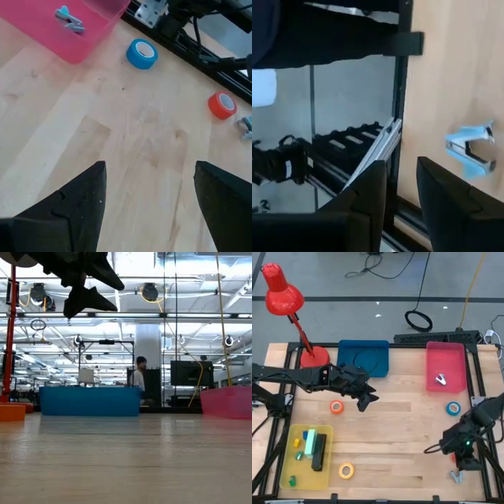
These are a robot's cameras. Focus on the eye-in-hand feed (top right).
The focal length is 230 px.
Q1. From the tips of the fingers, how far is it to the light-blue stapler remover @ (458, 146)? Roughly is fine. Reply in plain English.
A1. 13 cm in a straight line.

